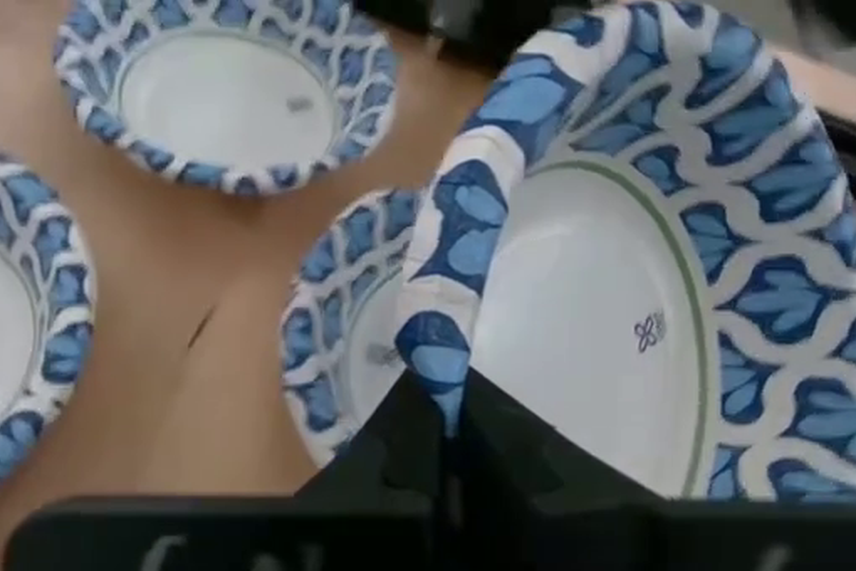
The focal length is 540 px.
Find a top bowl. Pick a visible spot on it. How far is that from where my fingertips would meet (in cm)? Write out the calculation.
Where the fingertips would meet: pixel (427, 392), depth ≈ 10.9 cm
Top bowl: pixel (232, 88), depth ≈ 35.3 cm
Forward = object depth - fingertip depth = 35.3 - 10.9 = 24.4 cm
Right of the fingertips ≈ -10.3 cm
Down from the fingertips ≈ -15.7 cm
Straight-line distance = √(forward² + right² + down²) = √(24.4² + (-10.3)² + (-15.7)²) = 30.8 cm
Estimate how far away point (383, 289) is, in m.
0.287
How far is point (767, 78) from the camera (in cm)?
14.0
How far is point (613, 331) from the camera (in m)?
0.167
